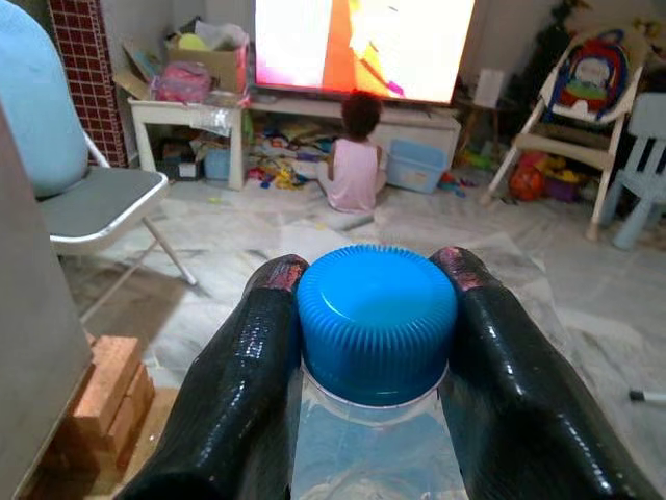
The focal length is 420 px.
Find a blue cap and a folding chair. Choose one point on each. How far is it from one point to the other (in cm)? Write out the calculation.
Blue cap: pixel (376, 317), depth ≈ 6.8 cm
Folding chair: pixel (100, 203), depth ≈ 102.4 cm
Offset across the image ≈ 57.9 cm
Depth offset = 102.4 - 6.8 = 95.6 cm
Total distance = √(offset across the image² + depth offset²) = √(57.9² + 95.6²) = 111.8 cm
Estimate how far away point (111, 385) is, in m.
0.846
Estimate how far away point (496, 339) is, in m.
0.064
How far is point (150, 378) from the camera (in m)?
1.025
